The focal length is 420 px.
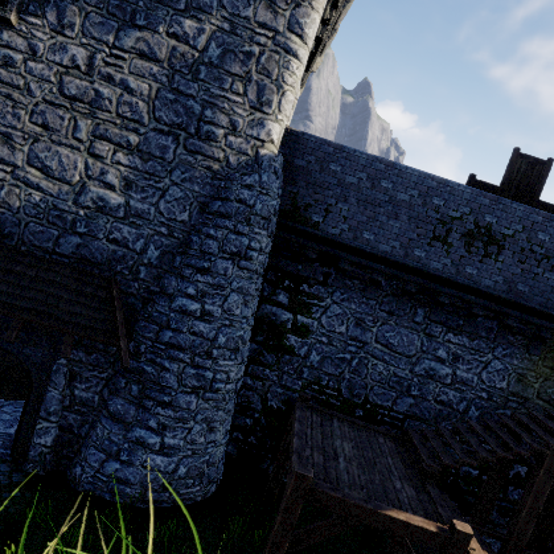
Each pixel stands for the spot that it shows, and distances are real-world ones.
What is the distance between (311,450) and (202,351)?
3.33 m

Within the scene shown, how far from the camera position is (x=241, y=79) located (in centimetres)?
1011

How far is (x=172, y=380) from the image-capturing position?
9.99m

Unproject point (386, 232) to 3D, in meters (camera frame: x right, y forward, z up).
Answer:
(3.08, 11.84, 1.25)

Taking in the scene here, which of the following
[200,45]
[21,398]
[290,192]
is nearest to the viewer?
[200,45]

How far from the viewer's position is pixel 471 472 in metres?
12.6

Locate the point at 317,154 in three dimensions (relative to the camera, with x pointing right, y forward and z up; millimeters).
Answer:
(1150, 11841, 3412)

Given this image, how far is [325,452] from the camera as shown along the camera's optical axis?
8960 millimetres

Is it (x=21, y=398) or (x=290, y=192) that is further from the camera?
(x=21, y=398)

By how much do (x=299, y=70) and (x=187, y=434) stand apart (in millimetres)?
9216

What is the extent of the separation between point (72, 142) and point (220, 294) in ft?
16.1

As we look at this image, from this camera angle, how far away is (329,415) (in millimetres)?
11145

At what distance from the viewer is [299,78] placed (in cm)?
1051

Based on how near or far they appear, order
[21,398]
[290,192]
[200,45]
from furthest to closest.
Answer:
[21,398] → [290,192] → [200,45]

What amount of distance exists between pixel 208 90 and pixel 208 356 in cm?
629

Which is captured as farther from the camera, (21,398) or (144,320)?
(21,398)

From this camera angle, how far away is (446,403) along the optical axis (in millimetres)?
12531

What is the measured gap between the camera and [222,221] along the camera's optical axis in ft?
33.6

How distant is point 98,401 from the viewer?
423 inches

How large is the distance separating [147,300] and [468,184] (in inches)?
381

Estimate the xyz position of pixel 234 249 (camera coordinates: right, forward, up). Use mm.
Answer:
(-1011, 10206, 656)

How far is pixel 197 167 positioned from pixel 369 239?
16.6ft

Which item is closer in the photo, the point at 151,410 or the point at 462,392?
the point at 151,410
